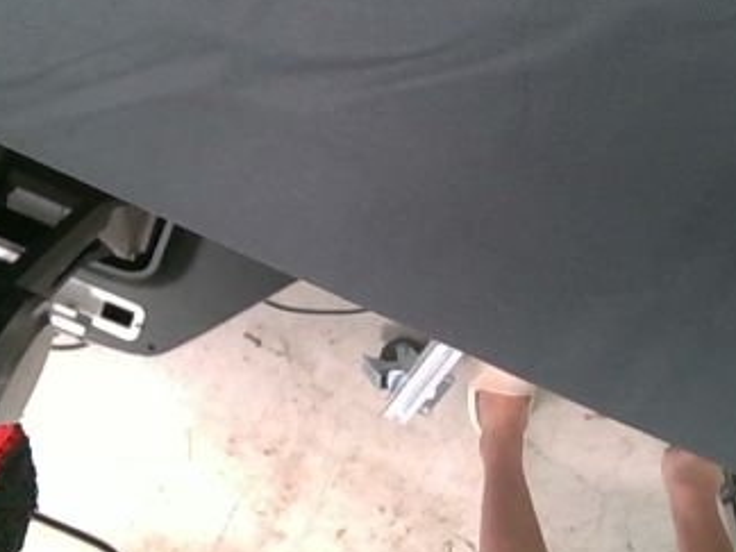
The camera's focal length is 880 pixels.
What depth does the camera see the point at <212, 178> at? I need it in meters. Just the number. 0.266
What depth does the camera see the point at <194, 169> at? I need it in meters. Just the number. 0.265
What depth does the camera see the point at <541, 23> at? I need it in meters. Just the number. 0.235
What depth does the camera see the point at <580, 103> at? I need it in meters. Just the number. 0.244
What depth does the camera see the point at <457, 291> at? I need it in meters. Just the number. 0.280
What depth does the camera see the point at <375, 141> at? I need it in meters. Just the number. 0.257
